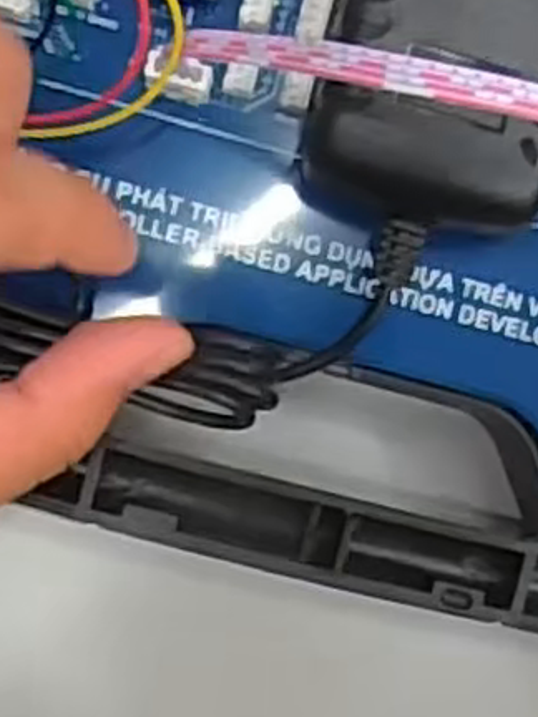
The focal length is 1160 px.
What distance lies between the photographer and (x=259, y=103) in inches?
9.84

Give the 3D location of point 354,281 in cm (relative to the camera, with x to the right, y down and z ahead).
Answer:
(1.9, -1.7, 25.3)

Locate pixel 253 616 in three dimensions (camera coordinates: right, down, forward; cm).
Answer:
(-0.4, 6.5, 28.8)

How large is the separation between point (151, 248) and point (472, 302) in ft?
0.231

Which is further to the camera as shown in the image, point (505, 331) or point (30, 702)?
point (30, 702)

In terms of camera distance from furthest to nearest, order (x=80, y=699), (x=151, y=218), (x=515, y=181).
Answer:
(x=80, y=699), (x=151, y=218), (x=515, y=181)

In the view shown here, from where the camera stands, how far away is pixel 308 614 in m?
0.289

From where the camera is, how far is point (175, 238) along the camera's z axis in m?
0.251

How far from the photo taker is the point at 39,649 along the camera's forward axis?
28.7 cm

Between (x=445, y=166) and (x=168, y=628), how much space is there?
5.28 inches

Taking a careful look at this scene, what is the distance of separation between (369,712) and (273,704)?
0.083 ft

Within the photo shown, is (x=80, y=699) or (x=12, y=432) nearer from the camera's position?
(x=12, y=432)

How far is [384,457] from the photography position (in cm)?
29.0

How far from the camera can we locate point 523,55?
219 millimetres

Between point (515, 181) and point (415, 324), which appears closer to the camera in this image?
point (515, 181)

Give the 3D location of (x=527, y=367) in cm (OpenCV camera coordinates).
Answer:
(5.8, 0.2, 25.7)

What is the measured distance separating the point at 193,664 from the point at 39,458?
11.2cm

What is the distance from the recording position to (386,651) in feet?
0.956

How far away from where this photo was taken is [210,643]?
0.941 ft

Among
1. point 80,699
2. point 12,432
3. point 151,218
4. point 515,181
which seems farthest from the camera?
point 80,699

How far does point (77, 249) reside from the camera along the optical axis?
0.592 feet

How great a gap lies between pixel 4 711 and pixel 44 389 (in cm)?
12.7
